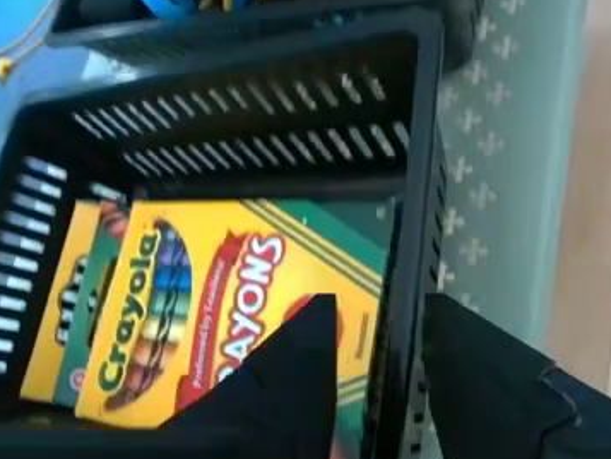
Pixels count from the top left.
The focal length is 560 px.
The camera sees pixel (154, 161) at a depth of 8.0 inches.
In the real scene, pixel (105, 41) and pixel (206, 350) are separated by 4.3 inches, point to point.
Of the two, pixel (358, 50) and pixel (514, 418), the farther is pixel (358, 50).
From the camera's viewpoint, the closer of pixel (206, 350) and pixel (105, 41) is pixel (206, 350).
